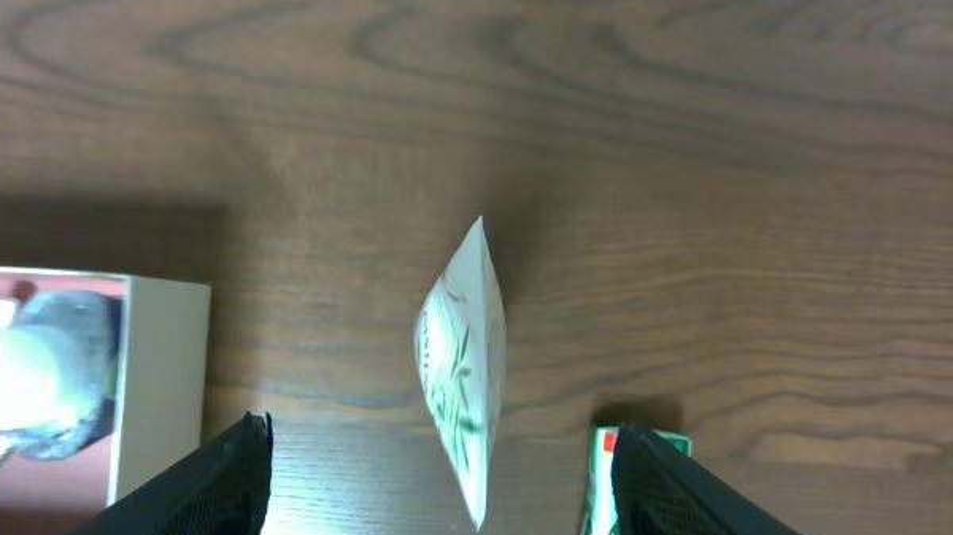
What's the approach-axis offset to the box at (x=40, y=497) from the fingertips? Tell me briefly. 16 centimetres ahead.
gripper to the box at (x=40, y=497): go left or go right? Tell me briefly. Left!
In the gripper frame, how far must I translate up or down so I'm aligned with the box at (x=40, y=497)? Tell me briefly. Go 19 centimetres down.
